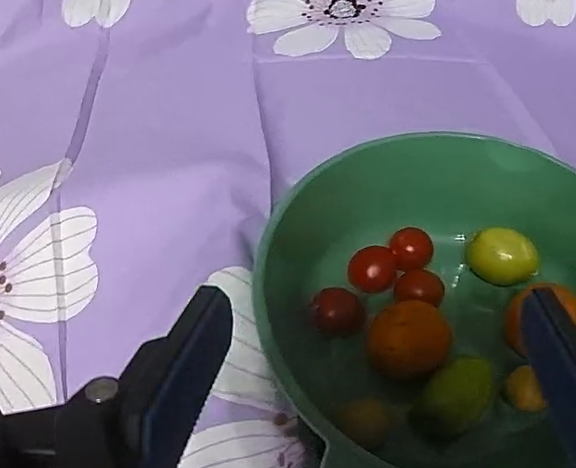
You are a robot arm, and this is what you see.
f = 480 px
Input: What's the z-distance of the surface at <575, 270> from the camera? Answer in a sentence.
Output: Seen from the camera, the surface at <575, 270> lies at a depth of 25.1 cm.
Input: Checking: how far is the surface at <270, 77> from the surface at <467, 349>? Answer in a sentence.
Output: The segment joining the surface at <270, 77> and the surface at <467, 349> has a length of 29.9 cm.
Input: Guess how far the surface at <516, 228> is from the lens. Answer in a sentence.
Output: The surface at <516, 228> appears at a camera distance of 27.2 cm.
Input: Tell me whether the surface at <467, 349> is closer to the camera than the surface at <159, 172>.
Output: Yes.
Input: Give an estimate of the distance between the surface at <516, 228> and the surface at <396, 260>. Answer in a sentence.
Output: The surface at <516, 228> and the surface at <396, 260> sit about 8.0 cm from each other.
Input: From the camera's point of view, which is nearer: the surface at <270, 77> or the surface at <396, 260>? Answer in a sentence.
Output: Between the surface at <396, 260> and the surface at <270, 77>, the nearer to the camera turns out to be the surface at <396, 260>.
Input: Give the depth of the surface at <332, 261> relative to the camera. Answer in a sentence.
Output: The estimated depth of the surface at <332, 261> from the camera is 27.7 cm.
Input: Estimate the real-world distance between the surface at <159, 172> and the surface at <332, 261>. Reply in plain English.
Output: Straight-line distance, the surface at <159, 172> to the surface at <332, 261>: 13.2 cm.
